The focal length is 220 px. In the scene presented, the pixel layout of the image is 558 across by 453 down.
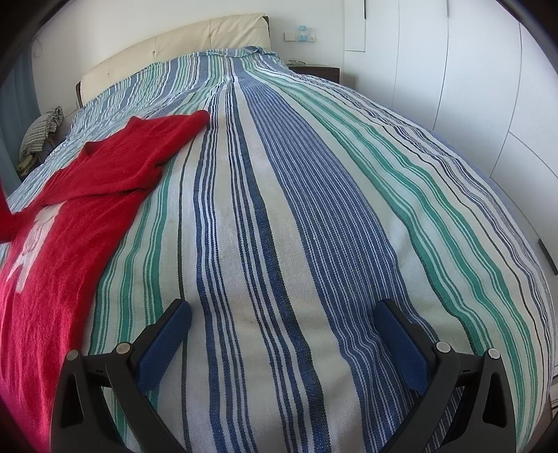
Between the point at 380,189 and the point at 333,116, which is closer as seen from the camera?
the point at 380,189

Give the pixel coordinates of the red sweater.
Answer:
[70,216]

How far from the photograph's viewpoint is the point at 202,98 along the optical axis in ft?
1.247

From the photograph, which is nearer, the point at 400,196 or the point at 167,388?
the point at 167,388

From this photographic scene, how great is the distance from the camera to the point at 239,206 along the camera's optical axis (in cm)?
13.4

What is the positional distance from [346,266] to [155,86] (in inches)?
55.87

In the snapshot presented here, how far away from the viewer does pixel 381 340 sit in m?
0.083

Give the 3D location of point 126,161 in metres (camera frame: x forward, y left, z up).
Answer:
(0.185, 0.176, 0.090)

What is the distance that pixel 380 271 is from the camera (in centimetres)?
9.9

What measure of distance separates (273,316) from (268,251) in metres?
0.035

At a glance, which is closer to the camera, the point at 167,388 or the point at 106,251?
the point at 167,388

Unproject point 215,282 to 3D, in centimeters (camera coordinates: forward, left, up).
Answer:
(10.4, 3.4, -2.1)

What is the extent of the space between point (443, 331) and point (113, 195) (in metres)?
0.259

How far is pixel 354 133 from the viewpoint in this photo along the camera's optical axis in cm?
18.0

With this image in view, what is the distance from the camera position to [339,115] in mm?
212

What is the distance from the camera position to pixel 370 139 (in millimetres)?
171

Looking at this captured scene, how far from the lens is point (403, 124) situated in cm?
20.7

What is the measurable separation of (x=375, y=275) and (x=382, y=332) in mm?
29
